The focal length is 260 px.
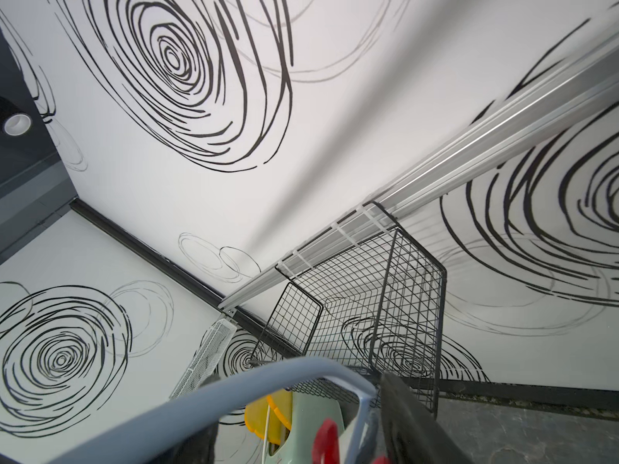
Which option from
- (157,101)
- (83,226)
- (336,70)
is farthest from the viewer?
(83,226)

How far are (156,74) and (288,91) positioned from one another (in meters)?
0.18

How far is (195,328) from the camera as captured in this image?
0.81m

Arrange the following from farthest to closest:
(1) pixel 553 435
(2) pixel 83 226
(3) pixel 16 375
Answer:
(2) pixel 83 226
(3) pixel 16 375
(1) pixel 553 435

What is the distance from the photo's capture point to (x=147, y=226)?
689 millimetres

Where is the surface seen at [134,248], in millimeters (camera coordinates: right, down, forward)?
(-539, 47, 783)

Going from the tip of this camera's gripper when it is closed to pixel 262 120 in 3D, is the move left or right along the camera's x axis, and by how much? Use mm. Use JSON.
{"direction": "left", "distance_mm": 54}

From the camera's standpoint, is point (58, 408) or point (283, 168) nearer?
point (283, 168)

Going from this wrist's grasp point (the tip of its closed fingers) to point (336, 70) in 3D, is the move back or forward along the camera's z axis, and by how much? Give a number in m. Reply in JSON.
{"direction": "forward", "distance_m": 0.139}

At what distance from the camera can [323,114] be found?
0.27 m

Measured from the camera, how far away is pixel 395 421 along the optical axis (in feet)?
0.27

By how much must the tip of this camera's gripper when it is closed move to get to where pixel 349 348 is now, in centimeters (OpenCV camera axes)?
(11.1, 24.8, 62.0)

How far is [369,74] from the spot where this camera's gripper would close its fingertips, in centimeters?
22.9

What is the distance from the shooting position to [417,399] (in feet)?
0.26

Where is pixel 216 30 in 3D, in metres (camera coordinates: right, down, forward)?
(-0.090, -0.181, 0.246)

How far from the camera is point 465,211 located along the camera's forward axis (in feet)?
0.99

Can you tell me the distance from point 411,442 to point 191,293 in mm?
883

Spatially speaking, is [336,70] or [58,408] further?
[58,408]

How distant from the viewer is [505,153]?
0.683ft

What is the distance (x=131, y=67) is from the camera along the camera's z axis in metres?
0.32

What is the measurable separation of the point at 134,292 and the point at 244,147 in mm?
664

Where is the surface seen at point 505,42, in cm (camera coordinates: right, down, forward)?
(13.7, -12.3, 18.5)

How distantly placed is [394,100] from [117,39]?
1.051 ft

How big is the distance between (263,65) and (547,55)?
0.23 meters

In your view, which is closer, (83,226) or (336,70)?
(336,70)

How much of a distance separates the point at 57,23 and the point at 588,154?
1.902ft

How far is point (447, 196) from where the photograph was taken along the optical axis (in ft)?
0.98
